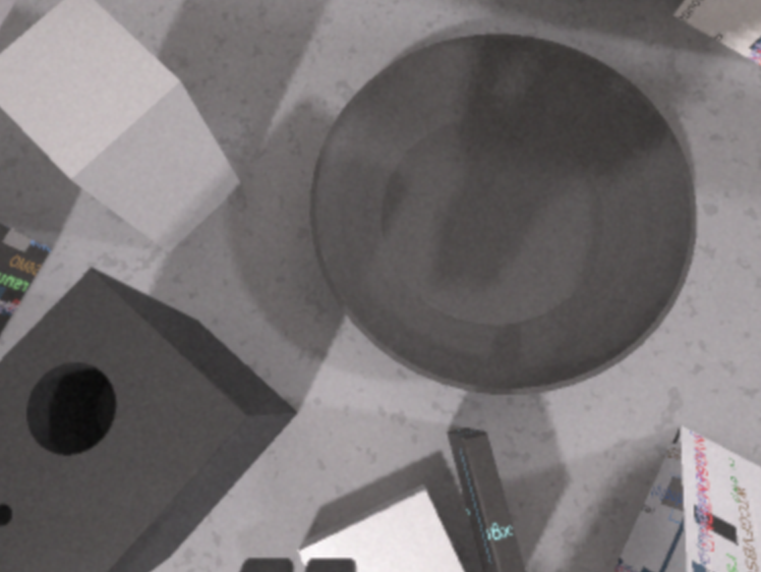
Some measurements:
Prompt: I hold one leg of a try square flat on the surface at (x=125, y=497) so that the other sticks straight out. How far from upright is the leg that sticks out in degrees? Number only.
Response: 0

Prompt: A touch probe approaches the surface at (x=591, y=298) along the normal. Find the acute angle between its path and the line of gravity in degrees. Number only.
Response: 20

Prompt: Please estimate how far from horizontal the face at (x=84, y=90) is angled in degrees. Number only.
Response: 0

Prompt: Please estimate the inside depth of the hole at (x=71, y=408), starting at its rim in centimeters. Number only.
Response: 2.9

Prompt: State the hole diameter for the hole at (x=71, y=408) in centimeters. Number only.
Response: 2.2

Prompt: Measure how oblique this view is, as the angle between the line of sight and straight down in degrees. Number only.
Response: 14

